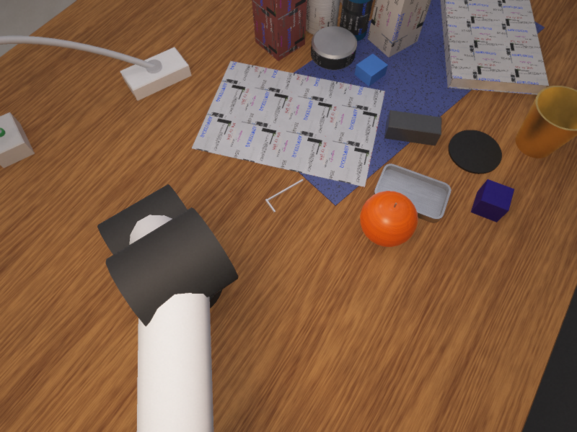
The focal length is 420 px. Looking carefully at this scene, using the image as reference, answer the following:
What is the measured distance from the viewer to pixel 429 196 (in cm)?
66.3

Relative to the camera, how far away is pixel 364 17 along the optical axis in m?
0.774

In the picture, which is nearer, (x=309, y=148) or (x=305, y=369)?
(x=305, y=369)

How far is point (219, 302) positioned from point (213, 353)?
0.232 ft

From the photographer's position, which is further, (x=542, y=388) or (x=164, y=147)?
(x=542, y=388)

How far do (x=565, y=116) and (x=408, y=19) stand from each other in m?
0.309

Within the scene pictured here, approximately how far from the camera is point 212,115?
2.415ft

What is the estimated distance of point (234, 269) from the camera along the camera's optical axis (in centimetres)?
34.4

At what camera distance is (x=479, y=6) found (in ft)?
2.715

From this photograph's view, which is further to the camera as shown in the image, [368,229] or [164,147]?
[164,147]

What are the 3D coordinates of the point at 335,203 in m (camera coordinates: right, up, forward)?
(0.074, 0.020, 0.658)

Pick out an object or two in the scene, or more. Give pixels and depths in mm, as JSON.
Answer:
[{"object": "tray", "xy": [416, 189], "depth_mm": 668}, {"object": "block", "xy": [492, 200], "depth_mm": 616}, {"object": "hex key", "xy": [280, 192], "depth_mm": 666}, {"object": "cup", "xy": [542, 131], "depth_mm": 640}]

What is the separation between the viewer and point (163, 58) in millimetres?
761

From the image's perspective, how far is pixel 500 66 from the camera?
2.479ft

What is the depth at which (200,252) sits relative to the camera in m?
0.328

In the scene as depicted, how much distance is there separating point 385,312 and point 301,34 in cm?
53.4

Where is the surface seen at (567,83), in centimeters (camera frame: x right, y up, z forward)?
(52.0, 24.7, 77.4)

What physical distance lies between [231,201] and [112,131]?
0.257m
